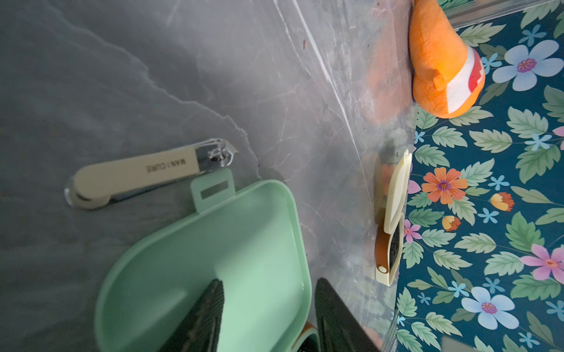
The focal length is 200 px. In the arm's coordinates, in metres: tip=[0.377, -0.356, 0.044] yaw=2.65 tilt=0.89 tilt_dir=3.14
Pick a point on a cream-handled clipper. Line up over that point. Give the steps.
Cream-handled clipper: pixel (146, 173)
Where the gripper would land: (240, 269)
Gap right in the picture ≈ -0.044 m
Gap up in the picture ≈ 0.054 m
Picture right, in the arm's axes = (cos(yaw), sin(yaw)) = (cos(2.65), sin(2.65)) = (-0.882, 0.472)
Picture up, in the arm's axes = (-sin(yaw), cos(yaw)) = (-0.472, -0.882)
Move = gap right × picture right + gap up × picture up = -0.044 × (-0.882, 0.472) + 0.054 × (-0.472, -0.882) = (0.013, -0.068) m
Goal = tip + move = (0.377, -0.356) + (0.013, -0.068) = (0.390, -0.424) m
Length of the move = √(0.013² + (-0.068)²) = 0.069 m
Lined up before the move (within 0.02 m)? 0.069 ≥ 0.02, so no
